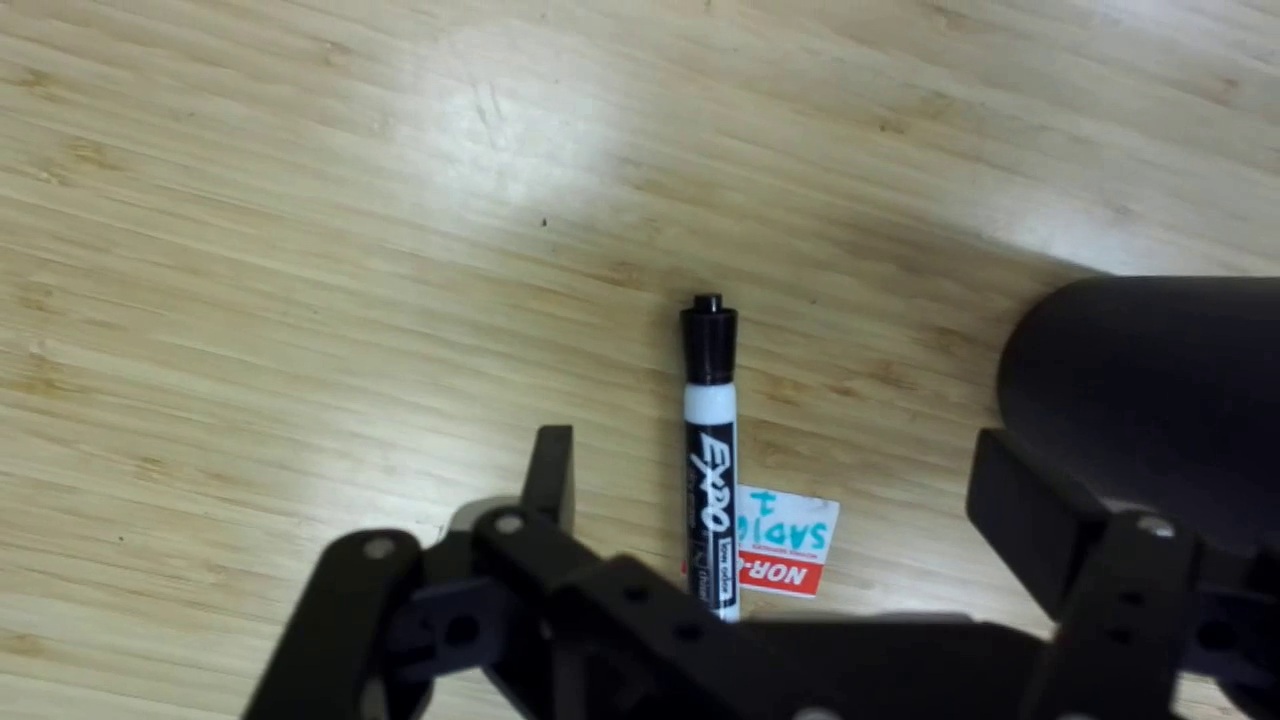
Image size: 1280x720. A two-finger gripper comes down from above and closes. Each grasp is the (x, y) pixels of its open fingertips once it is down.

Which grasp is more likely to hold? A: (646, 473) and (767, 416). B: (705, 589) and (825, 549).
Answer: A

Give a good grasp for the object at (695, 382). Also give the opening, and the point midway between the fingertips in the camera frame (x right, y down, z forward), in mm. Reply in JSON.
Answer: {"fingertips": [[652, 446], [760, 440]], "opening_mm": 37, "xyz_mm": [23, 28, 252]}

